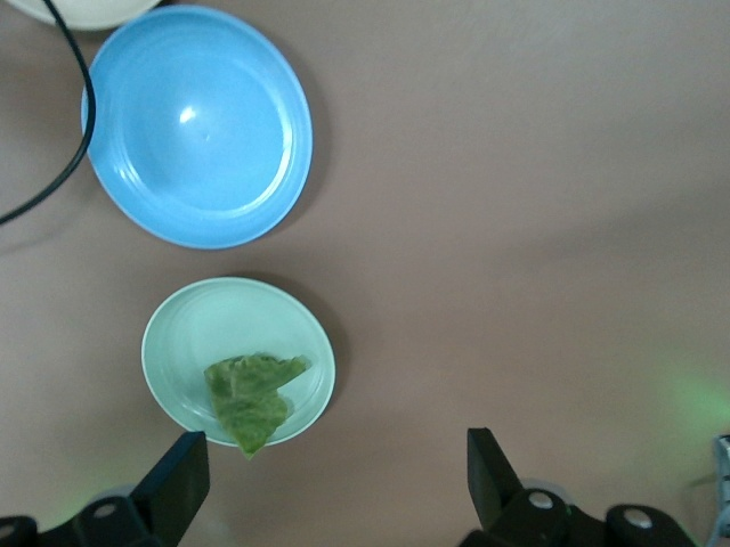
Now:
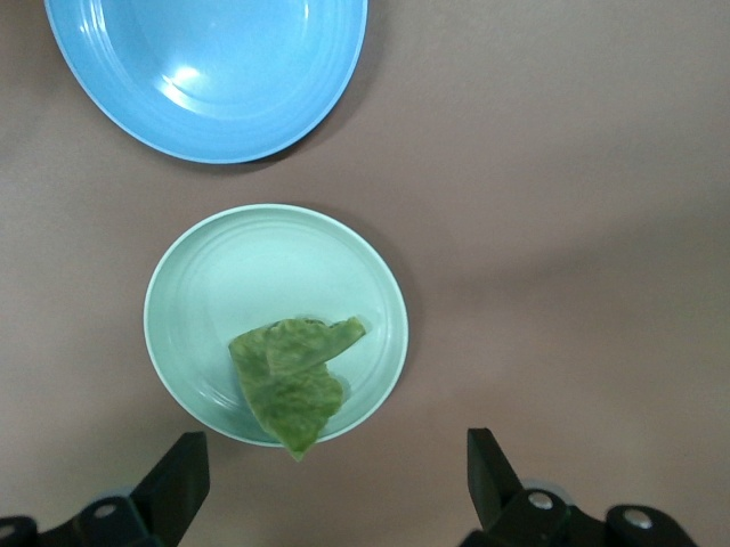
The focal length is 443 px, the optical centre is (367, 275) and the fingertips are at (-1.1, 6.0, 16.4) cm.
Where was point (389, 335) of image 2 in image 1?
[323, 370]
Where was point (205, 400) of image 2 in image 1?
[185, 409]
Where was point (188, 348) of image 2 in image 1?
[174, 371]
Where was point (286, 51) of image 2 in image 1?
[258, 172]
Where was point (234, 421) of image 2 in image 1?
[205, 425]
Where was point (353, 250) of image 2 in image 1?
[298, 310]
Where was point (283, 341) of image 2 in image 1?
[244, 372]
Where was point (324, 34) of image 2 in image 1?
[284, 159]
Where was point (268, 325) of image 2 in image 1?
[234, 358]
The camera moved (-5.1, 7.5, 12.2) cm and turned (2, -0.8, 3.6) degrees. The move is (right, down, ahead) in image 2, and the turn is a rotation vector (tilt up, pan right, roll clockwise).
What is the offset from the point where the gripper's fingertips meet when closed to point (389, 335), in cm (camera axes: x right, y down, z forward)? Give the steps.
In image 1: (323, 370)
Lens distortion: small
Corrected for the turn = (323, 370) rotated by (-2, 0.8, -3.6) degrees = (335, 389)
Parallax in x = 335 − 389 = -54 px
Pixels from centre = 335 − 367 = -32 px
Depth = (focal length × move right − pixels from centre × move ahead) ÷ parallax = (443 × (-5.1) − (-32) × 12.2) ÷ (-54) = (-2259.3 − (-390.4)) ÷ (-54) = -1868.9 ÷ (-54) = 34.6 cm
Right of the camera = (x − centre x) × depth ÷ focal length = (389 − 367) × 34.6 ÷ 443 = 1.7 cm
Down from the camera = (y − centre y) × depth ÷ focal length = (335 − 275) × 34.6 ÷ 443 = 4.7 cm
From the fingertips = (right, down, depth) − fingertips = (1.7, 4.7, 34.6) − (-1.1, 6.0, 16.4) = (2.8, -1.3, 18.2) cm
Between the fingers? no
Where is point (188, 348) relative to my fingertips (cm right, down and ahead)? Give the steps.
In image 1: (174, 371)
Lens distortion: small
Corrected for the turn = (174, 371) rotated by (-2, 0.8, -3.6) degrees = (187, 399)
Parallax in y = 399 − 348 = 51 px
Pixels from centre = 399 − 275 = 124 px
Depth = (focal length × move down − pixels from centre × move ahead) ÷ parallax = (443 × 7.5 − 124 × 12.2) ÷ 51 = (3322.5 − 1512.8) ÷ 51 = 1809.7 ÷ 51 = 35.5 cm
Right of the camera = (x − centre x) × depth ÷ focal length = (188 − 367) × 35.5 ÷ 443 = -14.3 cm
Down from the camera = (y − centre y) × depth ÷ focal length = (348 − 275) × 35.5 ÷ 443 = 5.8 cm
From the fingertips = (right, down, depth) − fingertips = (-14.3, 5.8, 35.5) − (-1.1, 6.0, 16.4) = (-13.2, -0.2, 19.1) cm
Between the fingers? no
